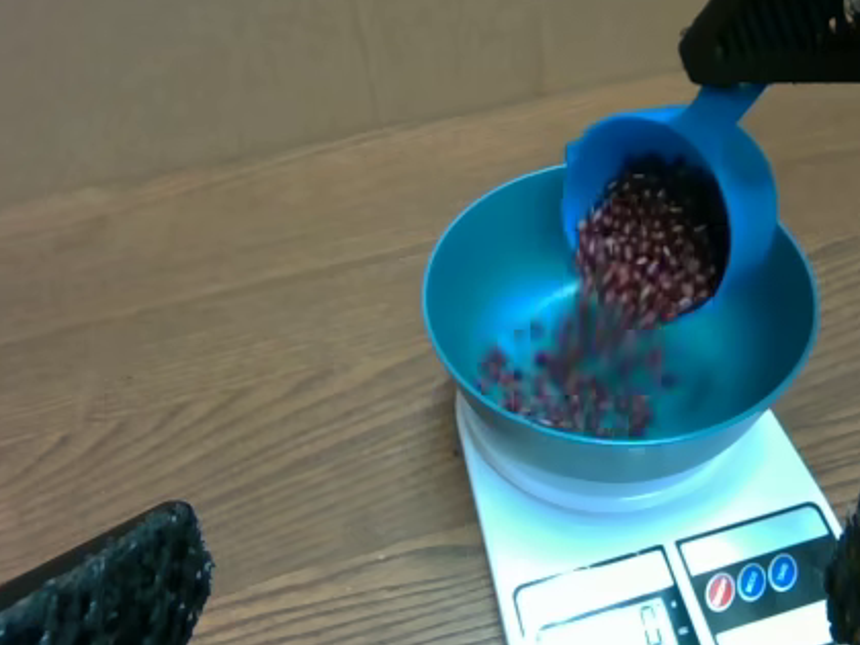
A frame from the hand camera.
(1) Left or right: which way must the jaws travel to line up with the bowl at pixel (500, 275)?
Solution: Left.
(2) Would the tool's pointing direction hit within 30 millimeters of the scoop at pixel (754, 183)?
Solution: No.
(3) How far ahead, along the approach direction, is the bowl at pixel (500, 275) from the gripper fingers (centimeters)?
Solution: 25.1 centimeters.
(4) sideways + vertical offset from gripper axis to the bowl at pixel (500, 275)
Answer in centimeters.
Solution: Left by 1.6 centimeters, down by 6.7 centimeters.
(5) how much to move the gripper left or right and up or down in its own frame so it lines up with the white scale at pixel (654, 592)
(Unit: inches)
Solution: Right by 2.0 inches, down by 6.2 inches.
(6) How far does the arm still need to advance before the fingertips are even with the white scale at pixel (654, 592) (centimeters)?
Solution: 12.6 centimeters.
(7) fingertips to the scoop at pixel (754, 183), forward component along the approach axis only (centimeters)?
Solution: 17.5 centimeters.
